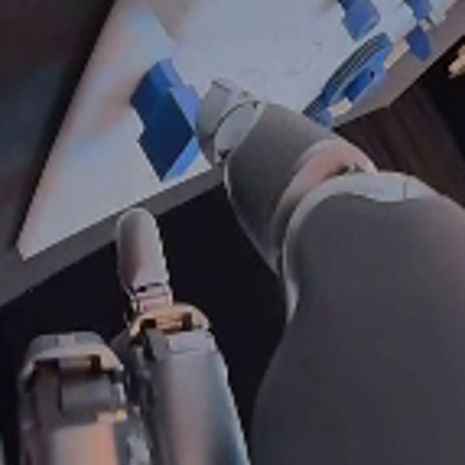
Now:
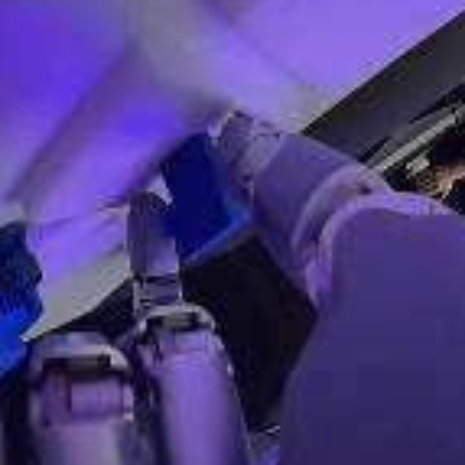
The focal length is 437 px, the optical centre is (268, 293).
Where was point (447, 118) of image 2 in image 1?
out of view
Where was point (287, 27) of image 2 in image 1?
out of view
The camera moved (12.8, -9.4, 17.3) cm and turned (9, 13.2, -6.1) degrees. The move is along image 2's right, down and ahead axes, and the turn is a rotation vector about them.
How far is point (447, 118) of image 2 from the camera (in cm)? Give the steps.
In image 1: out of view, so can't triangulate
Estimated depth ≈ 144.9 cm
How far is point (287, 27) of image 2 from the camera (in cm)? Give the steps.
In image 1: out of view, so can't triangulate
Estimated depth ≈ 10.0 cm
